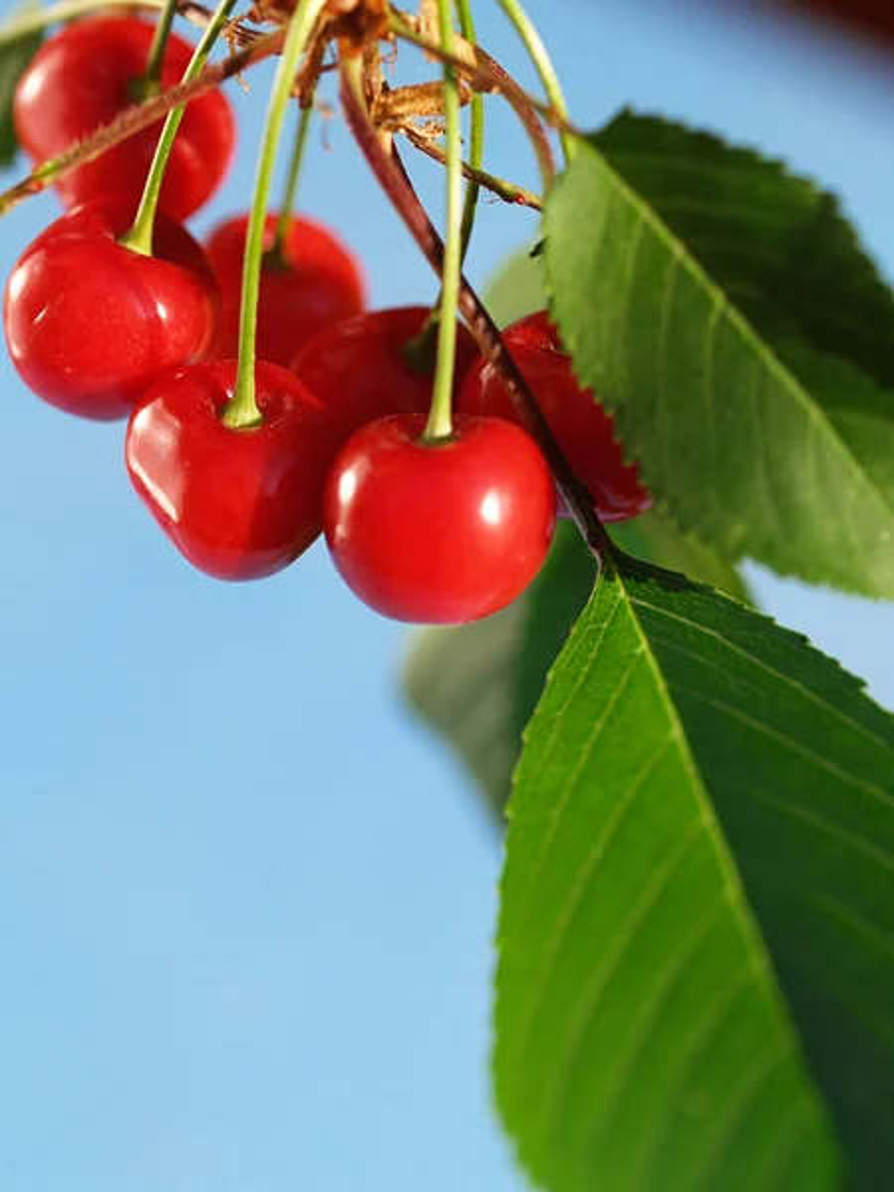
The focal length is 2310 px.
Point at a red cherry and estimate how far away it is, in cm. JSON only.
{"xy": [440, 517], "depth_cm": 21.6}
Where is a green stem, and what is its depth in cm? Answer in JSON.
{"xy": [291, 185], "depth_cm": 26.7}
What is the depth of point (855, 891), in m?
0.22
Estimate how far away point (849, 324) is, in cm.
20.6
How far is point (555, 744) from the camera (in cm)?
23.1
